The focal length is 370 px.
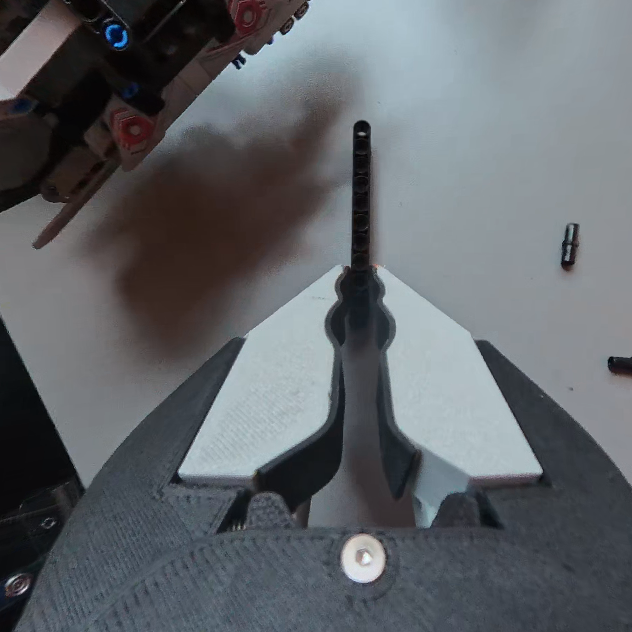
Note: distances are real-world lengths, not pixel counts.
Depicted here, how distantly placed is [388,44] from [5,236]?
0.208 metres

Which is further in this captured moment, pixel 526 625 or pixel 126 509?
pixel 126 509

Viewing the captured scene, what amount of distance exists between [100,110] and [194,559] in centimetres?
12.6

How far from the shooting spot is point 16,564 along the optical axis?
21.4 cm

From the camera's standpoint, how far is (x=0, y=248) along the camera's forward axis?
203mm

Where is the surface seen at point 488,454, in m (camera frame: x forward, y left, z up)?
(0.065, -0.032, -0.025)

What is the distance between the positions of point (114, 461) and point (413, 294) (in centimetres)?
8.3

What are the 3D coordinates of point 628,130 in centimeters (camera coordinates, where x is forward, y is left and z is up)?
(13.3, -12.8, 7.6)

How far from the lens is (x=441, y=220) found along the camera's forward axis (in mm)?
149

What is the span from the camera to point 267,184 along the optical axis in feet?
0.563

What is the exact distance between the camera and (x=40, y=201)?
200 millimetres

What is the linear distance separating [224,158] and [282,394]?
0.137 metres

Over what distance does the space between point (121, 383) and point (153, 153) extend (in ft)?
0.358

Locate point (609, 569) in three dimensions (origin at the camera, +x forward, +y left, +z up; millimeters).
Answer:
(48, -42, -36)

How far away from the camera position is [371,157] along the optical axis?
16.0 centimetres

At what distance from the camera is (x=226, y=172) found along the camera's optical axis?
177mm

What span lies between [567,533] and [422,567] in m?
0.025

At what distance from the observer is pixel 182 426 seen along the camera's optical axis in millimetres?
77

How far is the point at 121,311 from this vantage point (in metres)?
0.182
